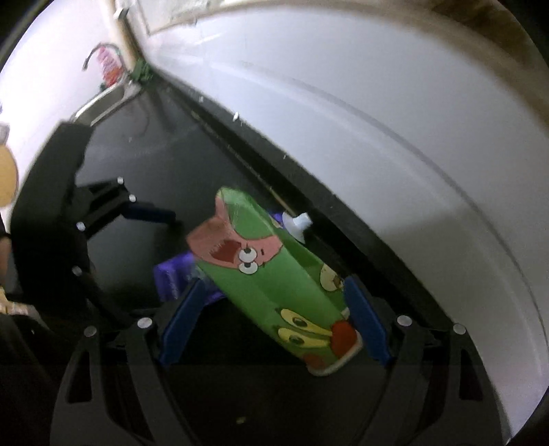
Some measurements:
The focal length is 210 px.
<question>I want to know how far point (199, 103) is from the camera.</question>
<answer>9.7 inches</answer>
<question>Depth of point (448, 222) from the viewer?</question>
<answer>2.7 inches</answer>
<question>Is point (434, 209) less than 6 inches from the camera?</question>
<answer>Yes</answer>
<question>Camera-to-point (203, 128) range?</question>
<answer>10.8 inches</answer>
<question>Depth of point (279, 116) from the viewer?</question>
<answer>5.4 inches</answer>
